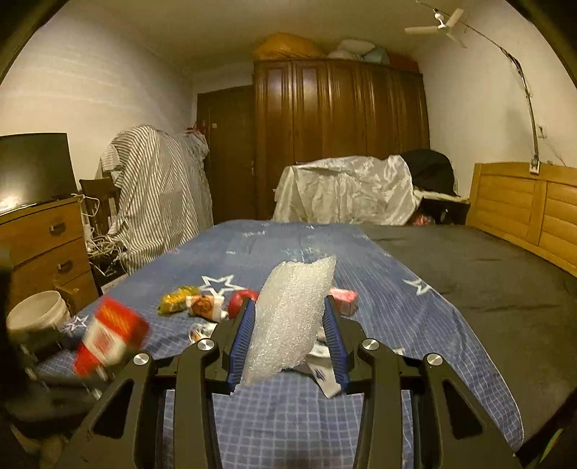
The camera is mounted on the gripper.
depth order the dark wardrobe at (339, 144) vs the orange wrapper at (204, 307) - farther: dark wardrobe
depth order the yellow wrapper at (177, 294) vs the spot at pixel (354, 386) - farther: yellow wrapper at (177, 294)
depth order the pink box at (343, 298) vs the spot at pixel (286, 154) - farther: spot at pixel (286, 154)
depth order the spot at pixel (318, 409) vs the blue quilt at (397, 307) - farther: blue quilt at (397, 307)
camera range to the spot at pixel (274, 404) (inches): 9
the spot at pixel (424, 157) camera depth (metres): 1.60
